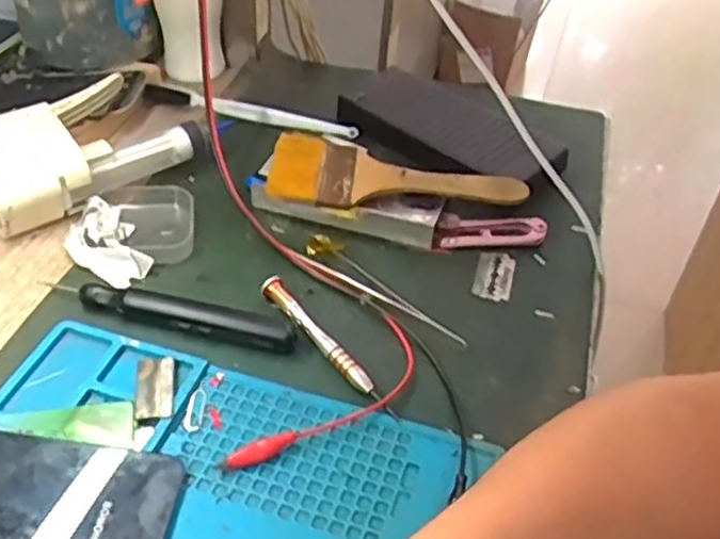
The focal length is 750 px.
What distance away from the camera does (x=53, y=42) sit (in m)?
0.586

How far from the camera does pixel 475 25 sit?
232.5 centimetres

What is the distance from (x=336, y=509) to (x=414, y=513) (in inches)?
1.38

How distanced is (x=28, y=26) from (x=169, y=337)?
1.071 ft

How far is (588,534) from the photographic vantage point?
0.277m

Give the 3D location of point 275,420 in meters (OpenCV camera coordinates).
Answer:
(-0.042, 0.075, 0.375)

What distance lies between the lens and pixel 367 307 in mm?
442

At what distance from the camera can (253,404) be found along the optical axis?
38.2 cm

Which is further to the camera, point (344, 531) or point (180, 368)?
point (180, 368)

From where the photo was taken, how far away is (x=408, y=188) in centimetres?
48.7

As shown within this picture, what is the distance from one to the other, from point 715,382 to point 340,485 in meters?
0.174

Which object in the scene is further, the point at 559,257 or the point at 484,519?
the point at 559,257

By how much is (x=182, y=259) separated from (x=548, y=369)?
0.227 m

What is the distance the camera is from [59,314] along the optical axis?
41.8cm

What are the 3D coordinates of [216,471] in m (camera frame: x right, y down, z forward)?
(-0.067, 0.094, 0.351)

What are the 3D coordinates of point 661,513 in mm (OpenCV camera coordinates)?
(116, 94, 294)

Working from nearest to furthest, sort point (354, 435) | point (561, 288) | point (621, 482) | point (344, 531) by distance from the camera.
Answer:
point (621, 482), point (344, 531), point (354, 435), point (561, 288)

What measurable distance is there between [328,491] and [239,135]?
321 mm

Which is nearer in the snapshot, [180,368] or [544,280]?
[180,368]

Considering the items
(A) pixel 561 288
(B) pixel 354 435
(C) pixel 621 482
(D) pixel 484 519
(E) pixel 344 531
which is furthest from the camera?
(A) pixel 561 288

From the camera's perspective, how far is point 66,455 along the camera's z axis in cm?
34.6

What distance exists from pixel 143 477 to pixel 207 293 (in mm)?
133

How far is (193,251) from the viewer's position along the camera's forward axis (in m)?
0.472
